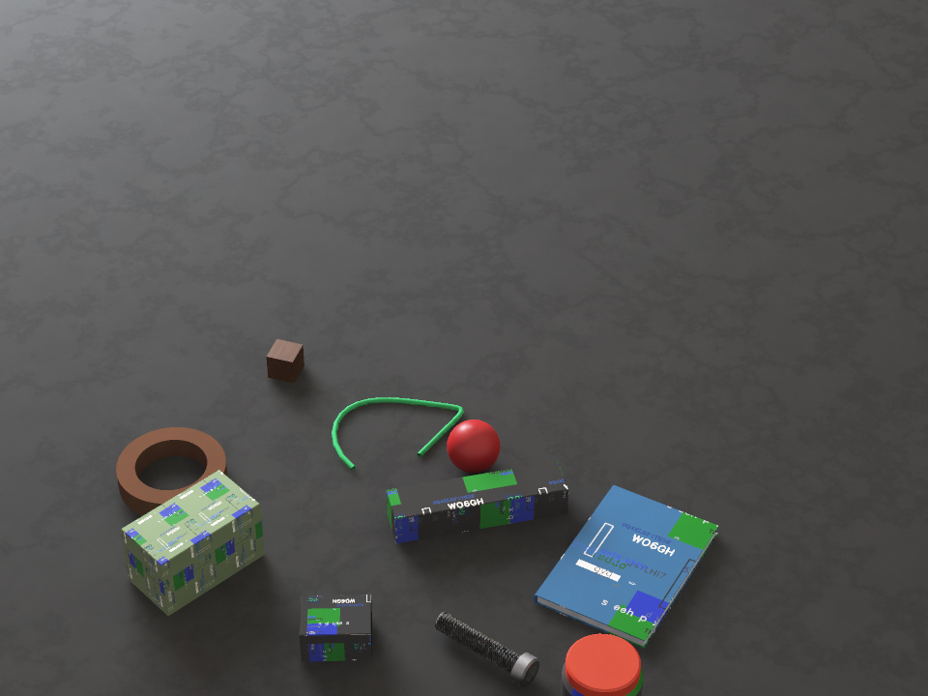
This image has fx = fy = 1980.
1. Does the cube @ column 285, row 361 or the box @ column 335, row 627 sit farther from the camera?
Looks like the cube.
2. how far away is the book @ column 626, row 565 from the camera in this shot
2.00m or so.
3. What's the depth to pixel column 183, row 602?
It's about 1.97m away.
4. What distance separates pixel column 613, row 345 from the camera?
Around 2.28m.
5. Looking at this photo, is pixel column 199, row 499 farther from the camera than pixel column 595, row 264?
Nope
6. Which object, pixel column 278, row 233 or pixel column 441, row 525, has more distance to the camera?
Farther: pixel column 278, row 233
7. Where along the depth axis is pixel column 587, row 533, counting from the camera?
That's 2.04m.
